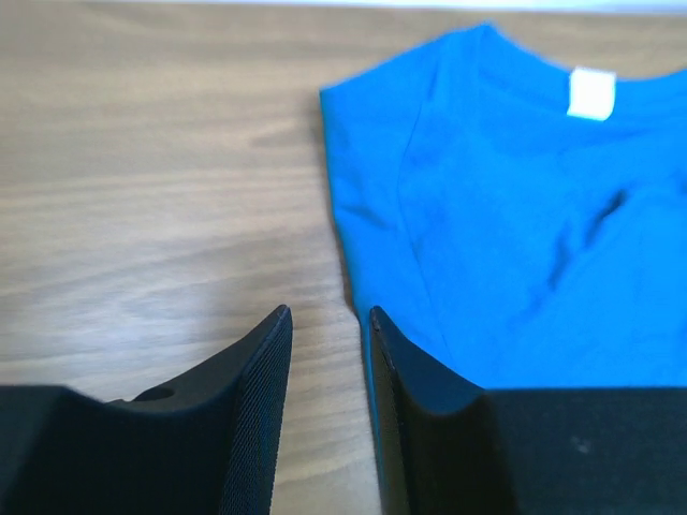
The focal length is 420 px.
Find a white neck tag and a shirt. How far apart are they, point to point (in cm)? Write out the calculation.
White neck tag: pixel (590, 93), depth: about 23.2 cm
Shirt: pixel (515, 215), depth: about 22.0 cm
Difference across the image: about 8.4 cm
Depth difference = 23.2 - 22.0 = 1.2 cm
Straight-line distance = sqrt(difference across the image^2 + depth difference^2) = sqrt(8.4^2 + 1.2^2) = 8.5 cm
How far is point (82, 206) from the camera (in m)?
0.176
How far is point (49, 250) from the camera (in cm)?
17.3
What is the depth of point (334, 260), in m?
0.198
